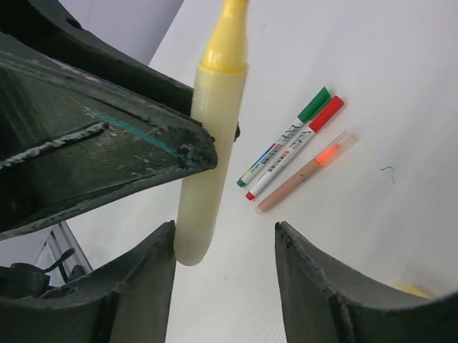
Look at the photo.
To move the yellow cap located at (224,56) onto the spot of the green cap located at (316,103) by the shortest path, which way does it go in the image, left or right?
right
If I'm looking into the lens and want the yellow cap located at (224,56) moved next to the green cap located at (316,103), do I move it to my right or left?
left
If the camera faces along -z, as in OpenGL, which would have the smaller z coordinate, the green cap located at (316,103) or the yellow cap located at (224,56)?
the green cap
